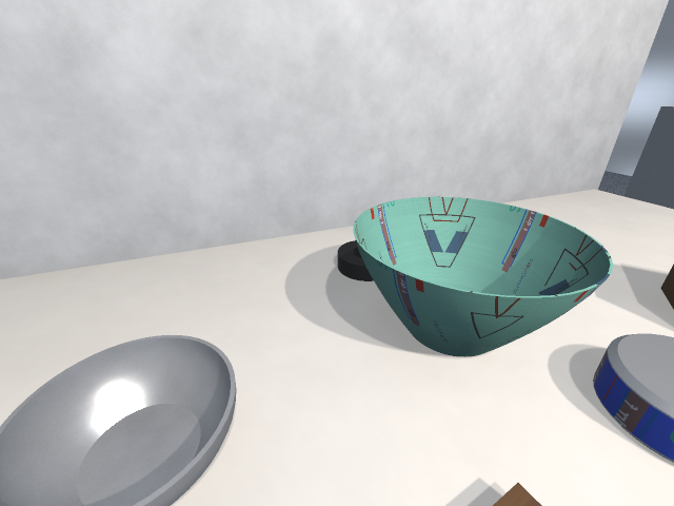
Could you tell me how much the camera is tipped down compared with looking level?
about 27°
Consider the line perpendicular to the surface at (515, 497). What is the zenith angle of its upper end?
about 0°
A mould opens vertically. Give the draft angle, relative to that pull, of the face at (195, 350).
about 12°
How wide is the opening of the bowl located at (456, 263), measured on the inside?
about 17.3cm
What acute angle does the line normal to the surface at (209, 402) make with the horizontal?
about 46°
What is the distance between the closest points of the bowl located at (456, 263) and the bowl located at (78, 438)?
about 10.6cm
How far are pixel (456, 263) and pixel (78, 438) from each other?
about 31.4cm
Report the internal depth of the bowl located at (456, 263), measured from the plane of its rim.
about 8.5cm
